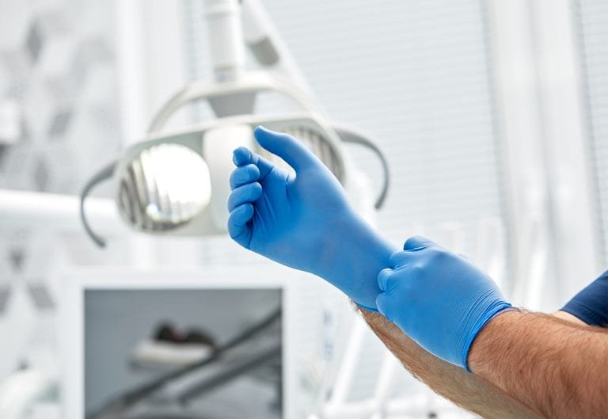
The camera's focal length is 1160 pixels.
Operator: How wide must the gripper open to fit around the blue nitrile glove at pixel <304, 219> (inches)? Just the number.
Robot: 3.8
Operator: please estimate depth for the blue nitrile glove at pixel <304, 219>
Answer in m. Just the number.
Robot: 1.081
